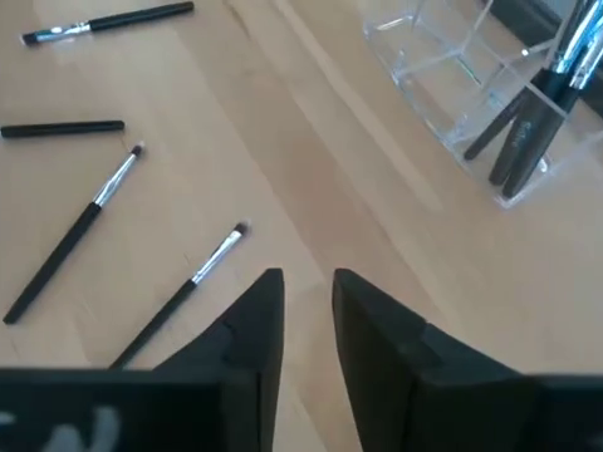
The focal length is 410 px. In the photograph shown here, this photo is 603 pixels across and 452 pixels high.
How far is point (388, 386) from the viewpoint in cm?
7.2

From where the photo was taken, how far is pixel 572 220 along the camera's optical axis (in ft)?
0.959

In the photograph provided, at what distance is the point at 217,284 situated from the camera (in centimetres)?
24.9

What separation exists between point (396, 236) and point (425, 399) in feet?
0.723

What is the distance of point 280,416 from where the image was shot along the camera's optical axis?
22.0cm

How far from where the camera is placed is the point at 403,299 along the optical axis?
25.6 cm

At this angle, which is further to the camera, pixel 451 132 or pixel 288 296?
pixel 451 132

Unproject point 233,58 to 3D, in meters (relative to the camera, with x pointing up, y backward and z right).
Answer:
(0.139, -0.334, -0.057)

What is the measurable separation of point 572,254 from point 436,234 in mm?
90

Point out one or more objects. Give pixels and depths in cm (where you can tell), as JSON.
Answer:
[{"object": "brush", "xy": [179, 291], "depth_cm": 24.2}, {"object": "clear holder", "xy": [461, 75]}]

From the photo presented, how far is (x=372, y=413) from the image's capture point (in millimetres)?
81

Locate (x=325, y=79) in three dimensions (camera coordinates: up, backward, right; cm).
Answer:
(11.8, -33.2, 1.9)

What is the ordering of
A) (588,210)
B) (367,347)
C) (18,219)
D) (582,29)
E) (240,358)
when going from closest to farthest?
1. (240,358)
2. (367,347)
3. (582,29)
4. (18,219)
5. (588,210)

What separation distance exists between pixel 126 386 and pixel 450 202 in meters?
0.284

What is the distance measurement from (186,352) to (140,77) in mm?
310

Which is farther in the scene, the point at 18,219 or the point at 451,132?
the point at 451,132

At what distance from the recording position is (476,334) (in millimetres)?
251

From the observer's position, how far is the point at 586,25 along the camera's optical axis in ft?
0.704
